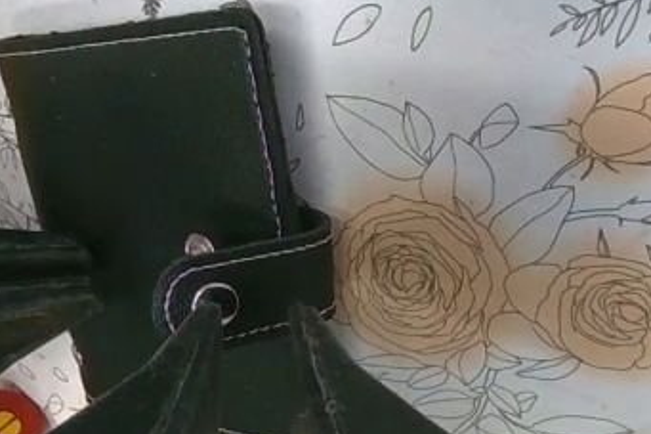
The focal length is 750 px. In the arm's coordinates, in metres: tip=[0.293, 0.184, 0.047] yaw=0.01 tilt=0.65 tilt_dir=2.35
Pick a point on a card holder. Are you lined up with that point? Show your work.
Card holder: pixel (151, 142)
Where the gripper would land if lowered straight down: (280, 295)
Error right in the picture ≈ -0.034 m
Error up in the picture ≈ 0.027 m
Picture right, in the arm's axes = (cos(yaw), sin(yaw)) = (cos(0.01), sin(0.01)) = (1.000, 0.010)
Picture up, in the arm's axes = (-sin(yaw), cos(yaw)) = (-0.010, 1.000)
Move = error right × picture right + error up × picture up = -0.034 × (1.000, 0.010) + 0.027 × (-0.010, 1.000) = (-0.034, 0.027) m
Goal = tip + move = (0.293, 0.184) + (-0.034, 0.027) = (0.259, 0.211) m
Distance to move = √((-0.034)² + 0.027²) = 0.043 m
Lined up (within 0.02 m)? 0.043 ≥ 0.02, so no
